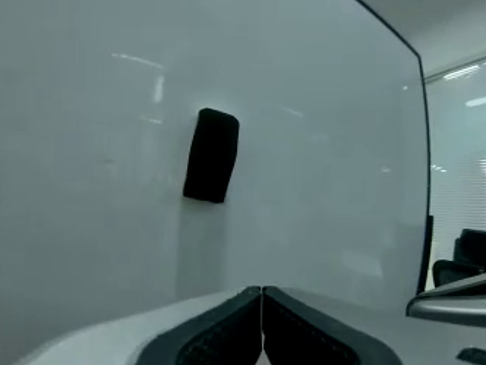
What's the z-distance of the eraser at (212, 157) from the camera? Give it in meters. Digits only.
0.258
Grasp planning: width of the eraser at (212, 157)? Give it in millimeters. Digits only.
53
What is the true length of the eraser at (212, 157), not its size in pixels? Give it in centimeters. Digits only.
11.2
